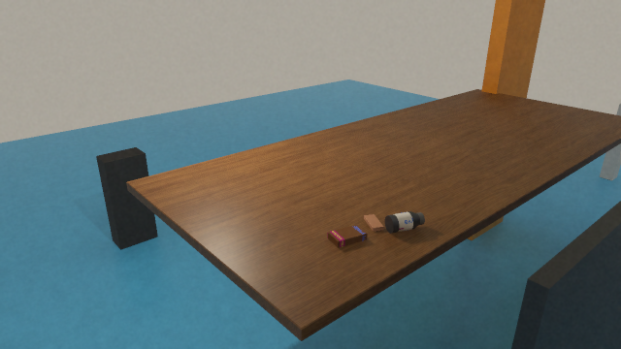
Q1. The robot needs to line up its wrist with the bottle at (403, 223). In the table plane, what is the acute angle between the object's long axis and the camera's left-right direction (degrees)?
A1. 20°

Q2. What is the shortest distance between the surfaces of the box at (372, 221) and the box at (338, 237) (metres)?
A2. 0.03 metres

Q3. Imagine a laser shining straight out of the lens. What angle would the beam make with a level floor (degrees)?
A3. 23°

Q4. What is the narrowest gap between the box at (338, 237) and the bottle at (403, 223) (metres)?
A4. 0.06 metres

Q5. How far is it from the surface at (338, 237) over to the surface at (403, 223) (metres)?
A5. 0.16 metres

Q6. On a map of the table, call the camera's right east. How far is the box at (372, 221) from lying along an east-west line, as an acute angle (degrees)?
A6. 76°

